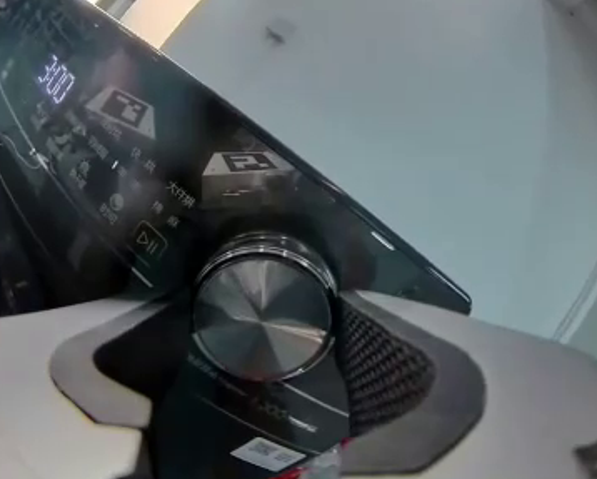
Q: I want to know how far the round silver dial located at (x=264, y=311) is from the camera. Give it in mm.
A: 100 mm, roughly.
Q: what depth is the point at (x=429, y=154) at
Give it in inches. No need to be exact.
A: The point at (x=429, y=154) sits about 33 in away.
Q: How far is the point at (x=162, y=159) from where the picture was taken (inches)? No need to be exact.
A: Estimated at 4 in.
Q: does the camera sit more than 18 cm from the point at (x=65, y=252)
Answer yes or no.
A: No
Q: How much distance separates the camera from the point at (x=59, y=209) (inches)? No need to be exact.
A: Roughly 4 in from the viewpoint.
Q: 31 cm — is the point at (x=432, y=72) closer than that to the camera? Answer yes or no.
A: No
